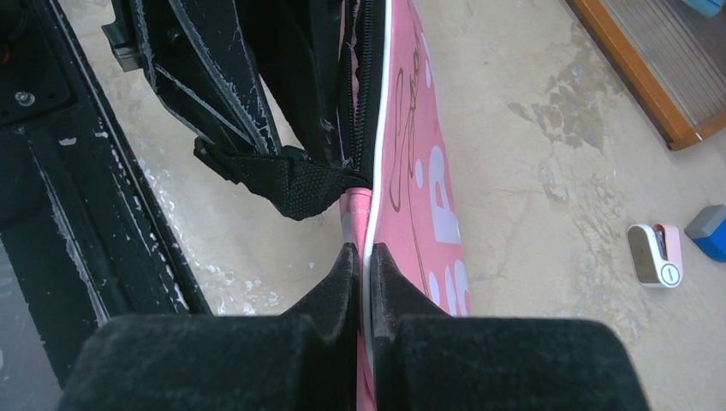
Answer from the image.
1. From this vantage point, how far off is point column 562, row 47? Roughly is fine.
Roughly 0.42 m
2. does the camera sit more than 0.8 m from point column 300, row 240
Nope
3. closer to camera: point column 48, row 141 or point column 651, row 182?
Point column 48, row 141
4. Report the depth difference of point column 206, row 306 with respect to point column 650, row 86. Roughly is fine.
Roughly -0.07 m
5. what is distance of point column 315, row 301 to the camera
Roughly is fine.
Roughly 0.09 m
